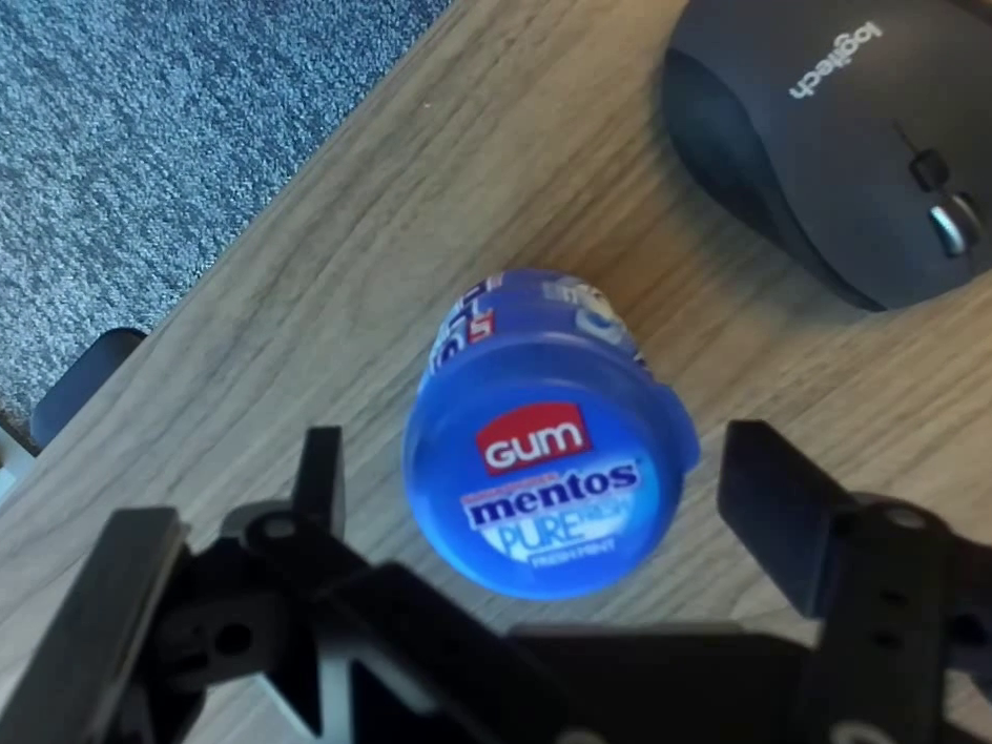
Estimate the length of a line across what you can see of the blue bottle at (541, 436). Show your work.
Real size: about 5.5 cm
Edge pixels: (418, 527), (644, 362)
Size in the image = sqrt((644 - 418)^2 + (527 - 362)^2) = 280 px
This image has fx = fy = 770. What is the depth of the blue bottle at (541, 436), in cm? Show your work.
Depth = focal length * real size / size in the image = 770 * 5.5 / 280 = 15.1 cm
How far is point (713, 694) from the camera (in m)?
0.086
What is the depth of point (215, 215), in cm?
100.5
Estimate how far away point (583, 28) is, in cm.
20.8
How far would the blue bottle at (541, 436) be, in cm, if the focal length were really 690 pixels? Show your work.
Depth = focal length * real size / size in the image = 690 * 5.5 / 280 = 13.6 cm
